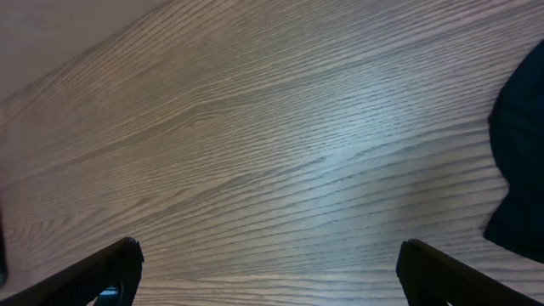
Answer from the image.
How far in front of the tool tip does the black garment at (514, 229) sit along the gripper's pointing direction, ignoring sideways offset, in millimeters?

Around 111 millimeters forward.

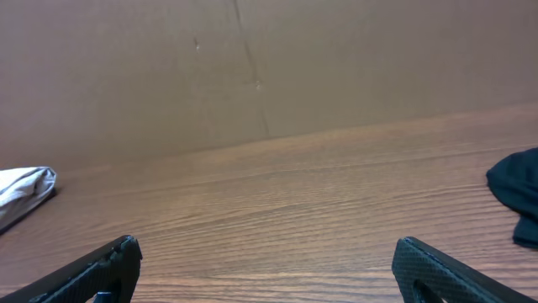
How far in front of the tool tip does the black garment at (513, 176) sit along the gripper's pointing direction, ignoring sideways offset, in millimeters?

Around 230 millimeters forward.

